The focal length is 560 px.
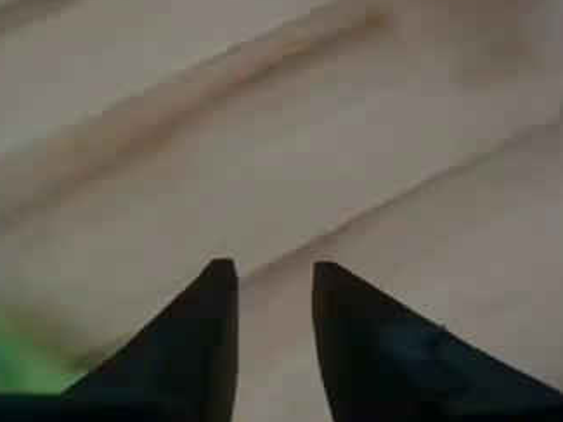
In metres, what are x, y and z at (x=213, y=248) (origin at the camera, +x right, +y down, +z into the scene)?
(-0.030, 0.016, 0.249)

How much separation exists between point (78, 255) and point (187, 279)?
0.05m

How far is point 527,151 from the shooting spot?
28.0 cm

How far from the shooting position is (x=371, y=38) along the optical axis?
25.5cm

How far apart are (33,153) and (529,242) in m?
0.24

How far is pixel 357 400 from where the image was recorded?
83 millimetres

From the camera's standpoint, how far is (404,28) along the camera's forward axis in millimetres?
258

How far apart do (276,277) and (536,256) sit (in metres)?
0.13

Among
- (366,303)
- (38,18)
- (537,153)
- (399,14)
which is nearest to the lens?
(366,303)

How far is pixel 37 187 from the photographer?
22.8cm

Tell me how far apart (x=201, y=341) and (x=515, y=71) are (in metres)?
0.25

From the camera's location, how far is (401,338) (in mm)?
75

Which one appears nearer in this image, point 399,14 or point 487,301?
point 399,14

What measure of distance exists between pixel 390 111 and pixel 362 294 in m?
0.18

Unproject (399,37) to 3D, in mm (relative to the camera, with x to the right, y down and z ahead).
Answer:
(53, -79, 258)

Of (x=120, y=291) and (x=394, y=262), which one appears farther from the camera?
(x=394, y=262)

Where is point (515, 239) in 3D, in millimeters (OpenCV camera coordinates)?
(113, 14, 284)

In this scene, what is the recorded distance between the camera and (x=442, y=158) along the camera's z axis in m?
0.27

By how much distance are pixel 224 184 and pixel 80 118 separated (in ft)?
0.22

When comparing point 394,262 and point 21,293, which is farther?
point 394,262

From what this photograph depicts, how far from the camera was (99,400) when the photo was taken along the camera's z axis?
34 mm

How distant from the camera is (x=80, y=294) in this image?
0.24m

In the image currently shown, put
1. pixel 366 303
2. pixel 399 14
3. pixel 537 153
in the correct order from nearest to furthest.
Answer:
pixel 366 303
pixel 399 14
pixel 537 153
